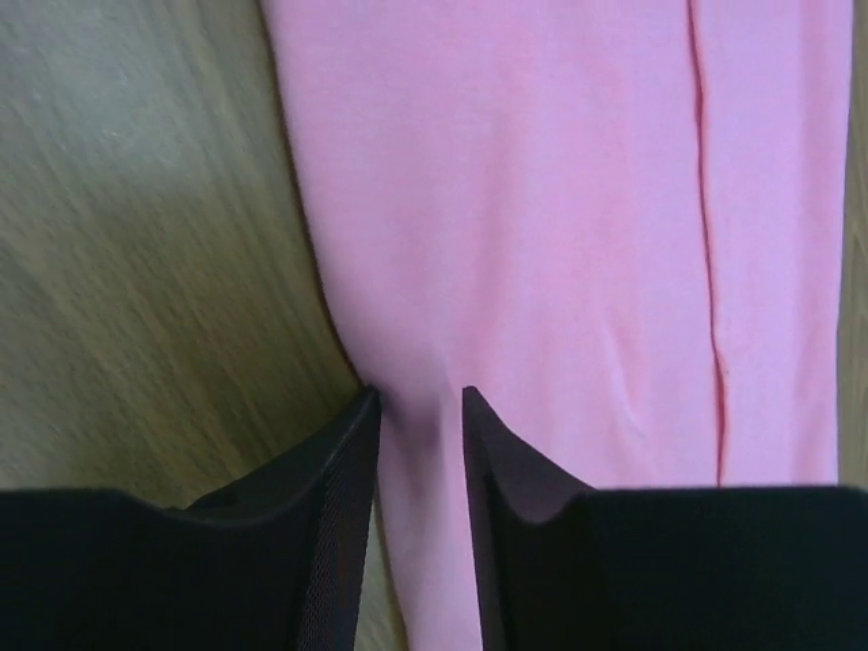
Give the along-axis distance from the fingertip plane to the pink fabric located at x=574, y=202. No need to be exact. -> around 56 millimetres
Is the pink fabric located at x=574, y=202 on the gripper's right or left side? -> right
